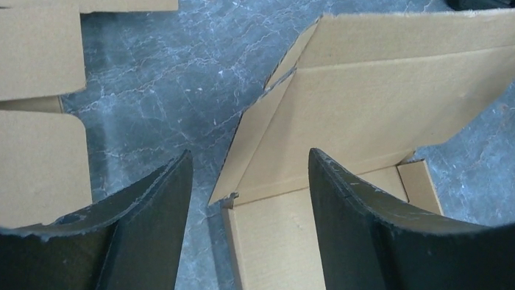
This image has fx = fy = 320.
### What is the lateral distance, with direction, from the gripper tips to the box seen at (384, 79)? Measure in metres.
0.074 metres to the right

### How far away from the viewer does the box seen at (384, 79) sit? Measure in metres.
0.174 metres

